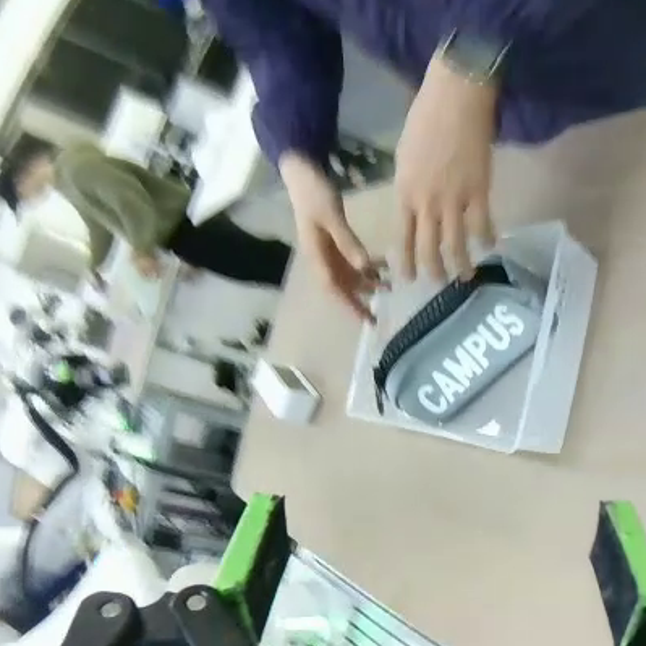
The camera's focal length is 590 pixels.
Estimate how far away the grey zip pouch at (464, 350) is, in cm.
55.0
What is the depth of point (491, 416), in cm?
54.3
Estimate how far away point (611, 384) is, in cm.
46.6
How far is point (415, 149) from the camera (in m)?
0.45
